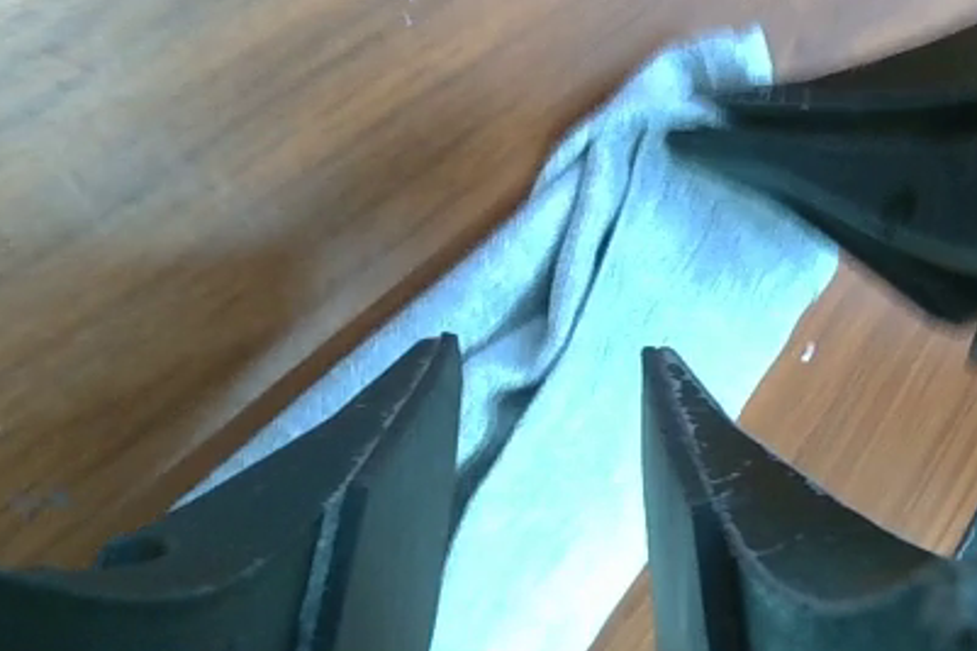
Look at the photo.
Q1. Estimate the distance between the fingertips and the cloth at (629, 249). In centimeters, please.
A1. 7.3

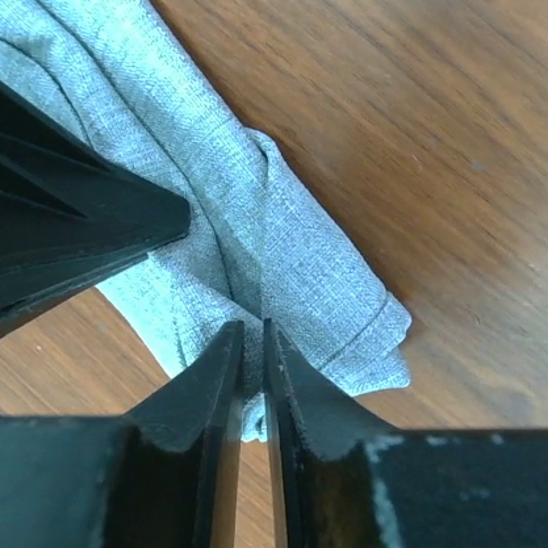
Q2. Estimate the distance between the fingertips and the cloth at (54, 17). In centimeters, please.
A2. 11.9

